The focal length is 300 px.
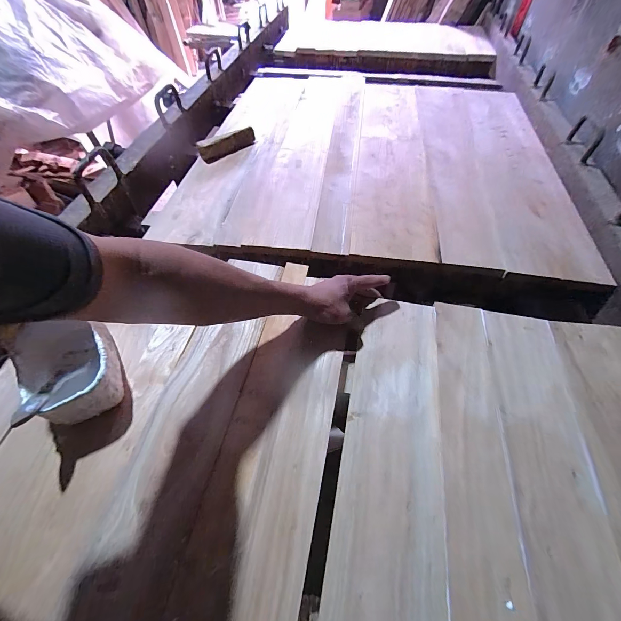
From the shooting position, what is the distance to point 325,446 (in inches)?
15.56

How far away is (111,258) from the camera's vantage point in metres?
0.27

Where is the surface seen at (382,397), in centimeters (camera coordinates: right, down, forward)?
(10.5, 12.6, 43.4)

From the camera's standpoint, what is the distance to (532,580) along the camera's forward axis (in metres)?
0.32

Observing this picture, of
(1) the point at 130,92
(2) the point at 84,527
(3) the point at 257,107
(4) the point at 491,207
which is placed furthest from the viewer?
(1) the point at 130,92

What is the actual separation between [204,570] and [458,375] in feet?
1.34

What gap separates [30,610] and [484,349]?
64.2cm

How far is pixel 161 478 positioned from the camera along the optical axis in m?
0.38

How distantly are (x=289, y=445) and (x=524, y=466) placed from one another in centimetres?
30.0

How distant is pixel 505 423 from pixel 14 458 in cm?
65.9

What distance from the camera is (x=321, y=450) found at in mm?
392

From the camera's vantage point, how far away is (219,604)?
316 mm

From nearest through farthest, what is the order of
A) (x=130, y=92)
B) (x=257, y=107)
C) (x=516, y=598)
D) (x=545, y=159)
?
1. (x=516, y=598)
2. (x=545, y=159)
3. (x=257, y=107)
4. (x=130, y=92)

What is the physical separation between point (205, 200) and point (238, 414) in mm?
515

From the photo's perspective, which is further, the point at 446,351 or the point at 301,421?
the point at 446,351

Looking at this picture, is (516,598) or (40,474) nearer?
(516,598)

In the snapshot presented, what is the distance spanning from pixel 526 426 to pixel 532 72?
126.1cm

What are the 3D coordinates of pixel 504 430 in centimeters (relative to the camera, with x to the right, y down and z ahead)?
(26.3, 16.2, 40.4)

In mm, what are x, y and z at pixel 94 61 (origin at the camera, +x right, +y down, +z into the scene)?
(-1096, -1264, 1519)

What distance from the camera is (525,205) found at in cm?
68.7

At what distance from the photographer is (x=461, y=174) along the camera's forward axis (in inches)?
29.72

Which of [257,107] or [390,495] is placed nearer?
[390,495]

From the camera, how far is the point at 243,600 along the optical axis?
0.32 metres
